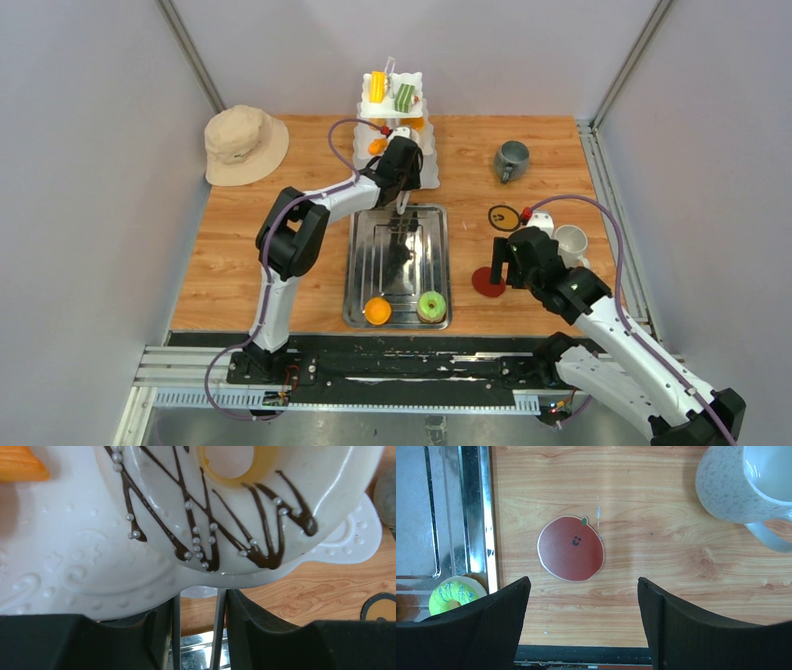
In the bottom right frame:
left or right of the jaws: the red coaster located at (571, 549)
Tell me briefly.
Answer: Left, I think.
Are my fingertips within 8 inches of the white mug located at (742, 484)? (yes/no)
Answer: yes
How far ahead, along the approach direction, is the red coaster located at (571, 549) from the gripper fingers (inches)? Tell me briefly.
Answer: The red coaster located at (571, 549) is 3.7 inches ahead.
